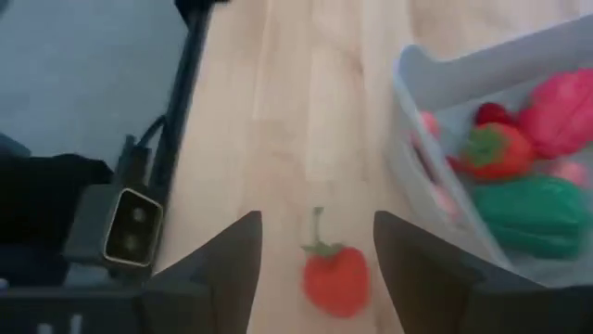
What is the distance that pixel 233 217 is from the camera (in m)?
0.22

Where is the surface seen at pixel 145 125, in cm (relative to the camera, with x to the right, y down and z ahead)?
(-12.8, -3.7, 25.5)

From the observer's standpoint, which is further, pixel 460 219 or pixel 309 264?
pixel 309 264

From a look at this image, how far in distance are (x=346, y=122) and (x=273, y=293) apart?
137 mm

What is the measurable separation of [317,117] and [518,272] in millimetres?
169

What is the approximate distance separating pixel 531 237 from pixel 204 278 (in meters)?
0.17

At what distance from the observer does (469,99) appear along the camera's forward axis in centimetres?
22.7

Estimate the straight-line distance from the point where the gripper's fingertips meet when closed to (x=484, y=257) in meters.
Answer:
0.07

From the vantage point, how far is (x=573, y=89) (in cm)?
17.8

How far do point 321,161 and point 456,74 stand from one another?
0.11 m

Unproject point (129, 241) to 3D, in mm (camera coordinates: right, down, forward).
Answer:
(-101, 44, 181)

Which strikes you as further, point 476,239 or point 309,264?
point 309,264

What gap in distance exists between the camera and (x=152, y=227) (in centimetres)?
20.4

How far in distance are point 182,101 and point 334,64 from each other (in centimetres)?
13.8

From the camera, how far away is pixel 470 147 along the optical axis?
187mm

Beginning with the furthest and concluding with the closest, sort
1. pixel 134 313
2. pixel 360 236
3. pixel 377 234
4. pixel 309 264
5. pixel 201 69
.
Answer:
pixel 201 69, pixel 360 236, pixel 309 264, pixel 377 234, pixel 134 313

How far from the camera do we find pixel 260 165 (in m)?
0.23

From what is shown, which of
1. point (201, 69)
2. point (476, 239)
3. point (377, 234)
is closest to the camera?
point (377, 234)

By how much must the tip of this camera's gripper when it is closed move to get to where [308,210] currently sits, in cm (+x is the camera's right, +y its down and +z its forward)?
(-0.1, 1.0, 10.4)

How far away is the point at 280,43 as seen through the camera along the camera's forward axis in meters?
0.28

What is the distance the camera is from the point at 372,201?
0.689 feet

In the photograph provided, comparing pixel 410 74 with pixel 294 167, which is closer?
pixel 410 74

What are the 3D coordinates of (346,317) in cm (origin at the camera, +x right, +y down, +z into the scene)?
(3.1, 9.1, 18.3)

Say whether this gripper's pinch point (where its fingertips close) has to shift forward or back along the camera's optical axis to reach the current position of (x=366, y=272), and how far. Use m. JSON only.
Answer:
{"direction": "forward", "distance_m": 0.061}

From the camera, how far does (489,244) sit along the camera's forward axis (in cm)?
12.0

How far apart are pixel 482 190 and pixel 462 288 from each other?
0.14 metres

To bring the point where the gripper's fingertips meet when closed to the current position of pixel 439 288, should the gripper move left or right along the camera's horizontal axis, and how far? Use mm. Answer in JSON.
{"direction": "right", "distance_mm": 22}
